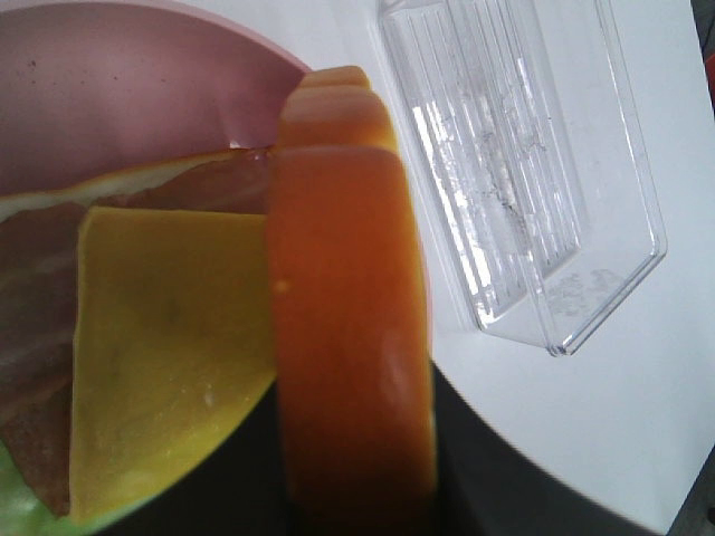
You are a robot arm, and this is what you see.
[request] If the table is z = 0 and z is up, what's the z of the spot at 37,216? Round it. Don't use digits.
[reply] Three centimetres.
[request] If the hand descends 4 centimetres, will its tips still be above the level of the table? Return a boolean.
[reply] True.
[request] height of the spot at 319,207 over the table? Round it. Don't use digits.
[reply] Fourteen centimetres.
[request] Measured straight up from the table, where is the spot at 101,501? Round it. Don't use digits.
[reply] Three centimetres.
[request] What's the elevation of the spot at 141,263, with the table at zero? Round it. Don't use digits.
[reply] Four centimetres.
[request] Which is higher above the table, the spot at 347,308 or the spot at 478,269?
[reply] The spot at 347,308.
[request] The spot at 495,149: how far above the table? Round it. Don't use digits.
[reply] Zero centimetres.
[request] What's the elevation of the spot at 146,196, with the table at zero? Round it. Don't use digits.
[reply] Three centimetres.
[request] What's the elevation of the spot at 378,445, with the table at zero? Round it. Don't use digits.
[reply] Fourteen centimetres.
